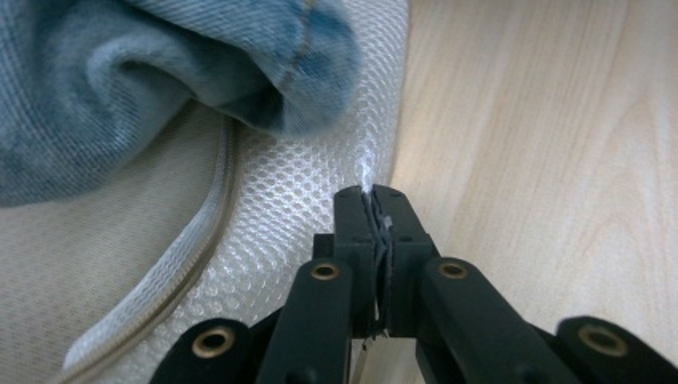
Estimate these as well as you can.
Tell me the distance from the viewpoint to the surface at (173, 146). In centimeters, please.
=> Approx. 10.9 cm
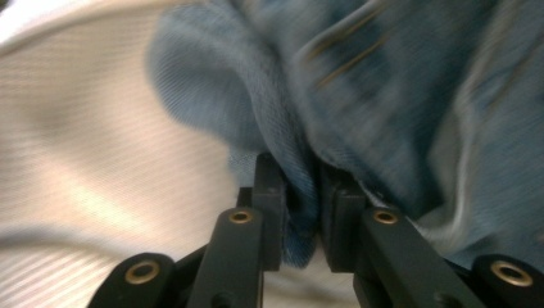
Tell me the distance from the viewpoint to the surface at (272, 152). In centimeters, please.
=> Approx. 8.9 cm
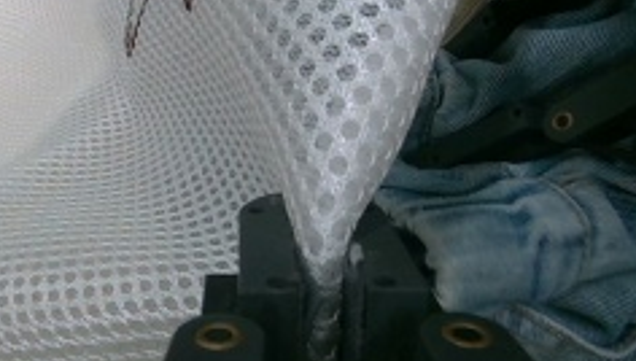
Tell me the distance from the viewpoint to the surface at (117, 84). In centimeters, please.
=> Approx. 24.1 cm
